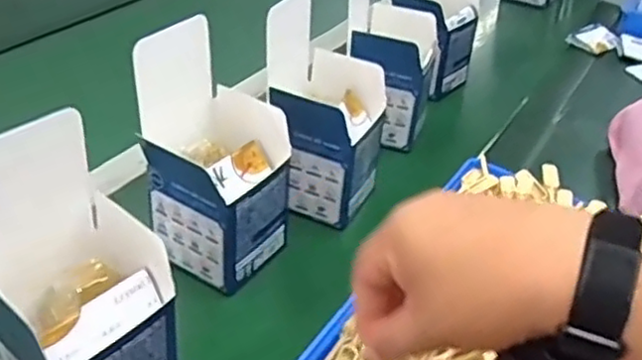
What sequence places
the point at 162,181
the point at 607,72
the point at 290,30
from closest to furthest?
the point at 162,181 < the point at 290,30 < the point at 607,72

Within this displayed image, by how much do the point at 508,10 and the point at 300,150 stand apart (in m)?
0.720

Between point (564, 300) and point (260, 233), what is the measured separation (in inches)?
11.66

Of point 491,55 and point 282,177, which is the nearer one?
point 282,177

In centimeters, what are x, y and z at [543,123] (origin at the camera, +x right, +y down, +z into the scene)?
(27.0, -6.9, 82.0)

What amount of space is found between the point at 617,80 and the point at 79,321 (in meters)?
0.767

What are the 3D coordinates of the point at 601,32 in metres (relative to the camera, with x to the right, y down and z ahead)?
(0.411, -0.216, 0.985)

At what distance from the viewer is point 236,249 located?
512 millimetres

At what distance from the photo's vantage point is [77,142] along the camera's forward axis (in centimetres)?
39.9

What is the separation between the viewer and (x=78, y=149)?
0.402 meters

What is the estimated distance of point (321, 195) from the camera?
591 millimetres

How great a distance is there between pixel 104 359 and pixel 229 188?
0.176 metres

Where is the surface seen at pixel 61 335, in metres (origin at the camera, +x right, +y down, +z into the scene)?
(-0.141, 0.085, 0.368)

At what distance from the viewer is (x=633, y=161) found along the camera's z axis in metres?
0.672

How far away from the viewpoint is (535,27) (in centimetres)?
115.4

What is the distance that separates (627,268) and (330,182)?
1.080 feet

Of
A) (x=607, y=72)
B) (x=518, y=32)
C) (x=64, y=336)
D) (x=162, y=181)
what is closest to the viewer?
(x=64, y=336)

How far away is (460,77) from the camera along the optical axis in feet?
2.765

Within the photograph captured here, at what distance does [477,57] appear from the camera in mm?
1185

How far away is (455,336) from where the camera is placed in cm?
31.4

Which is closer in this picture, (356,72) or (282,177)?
(282,177)

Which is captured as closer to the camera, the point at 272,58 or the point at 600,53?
the point at 272,58
